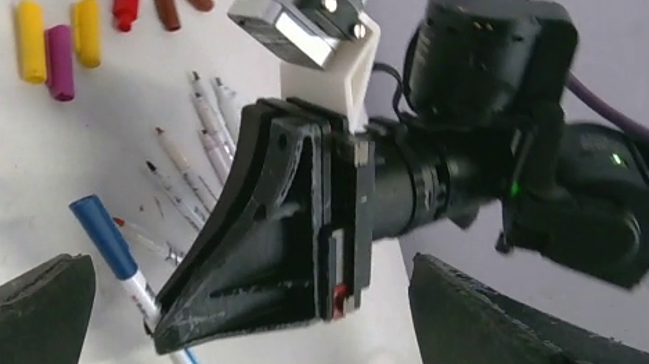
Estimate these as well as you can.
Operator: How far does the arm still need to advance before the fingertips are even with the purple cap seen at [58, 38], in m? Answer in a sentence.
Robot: To be level with the purple cap seen at [58, 38], the gripper must still advance 0.169 m.
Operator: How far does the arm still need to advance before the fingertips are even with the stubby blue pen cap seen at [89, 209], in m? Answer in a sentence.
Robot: To be level with the stubby blue pen cap seen at [89, 209], the gripper must still advance 0.056 m.
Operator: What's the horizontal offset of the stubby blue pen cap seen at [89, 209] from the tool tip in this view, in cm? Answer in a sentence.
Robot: Laterally, the stubby blue pen cap seen at [89, 209] lies away from the gripper tips by 6.6 cm to the left.
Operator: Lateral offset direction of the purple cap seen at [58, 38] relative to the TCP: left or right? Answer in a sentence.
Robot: With respect to the fingers, the purple cap seen at [58, 38] is located on the left.
